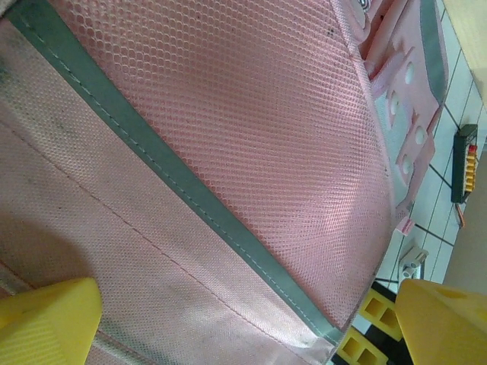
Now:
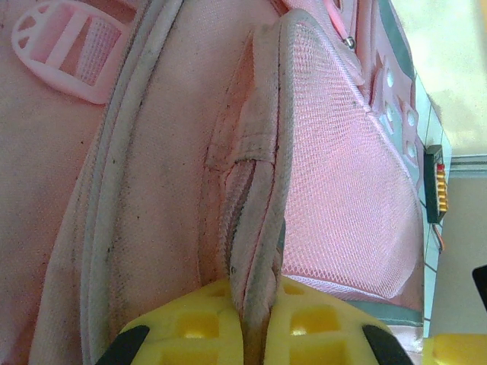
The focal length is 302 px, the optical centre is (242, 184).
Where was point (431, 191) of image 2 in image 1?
[459, 172]
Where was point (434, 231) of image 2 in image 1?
[457, 209]
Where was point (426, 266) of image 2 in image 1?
[440, 241]
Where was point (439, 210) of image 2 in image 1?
[464, 190]
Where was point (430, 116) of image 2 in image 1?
[470, 92]
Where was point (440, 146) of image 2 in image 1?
[475, 126]
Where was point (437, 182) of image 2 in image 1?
[467, 164]
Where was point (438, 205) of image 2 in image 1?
[464, 186]
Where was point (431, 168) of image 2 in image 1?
[461, 150]
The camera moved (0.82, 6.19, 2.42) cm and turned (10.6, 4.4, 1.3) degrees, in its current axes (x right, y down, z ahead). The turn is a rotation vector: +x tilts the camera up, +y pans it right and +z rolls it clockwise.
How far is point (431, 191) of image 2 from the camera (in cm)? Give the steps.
Match in image 1: (459, 172)
Lens distortion: small
Corrected for the turn = (459, 172) rotated by (-10.6, -4.4, -1.3) degrees = (427, 223)
Shift in y = 223 − 191 = 32 px
Pixels from centre = 223 − 184 = 39 px
Depth = (focal length × move down − pixels from centre × move ahead) / shift = (302 × 6.19 − 39 × 2.42) / 32 = (1869.38 − 94.38) / 32 = 1775 / 32 = 55.5 cm
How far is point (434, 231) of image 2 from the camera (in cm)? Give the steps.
Match in image 1: (457, 209)
Lens distortion: small
Corrected for the turn = (457, 209) rotated by (-10.6, -4.4, -1.3) degrees = (431, 259)
Shift in y = 259 − 231 = 28 px
Pixels from centre = 259 − 184 = 75 px
Depth = (focal length × move down − pixels from centre × move ahead) / shift = (302 × 6.19 − 75 × 2.42) / 28 = (1869.38 − 181.5) / 28 = 1687.88 / 28 = 60.3 cm
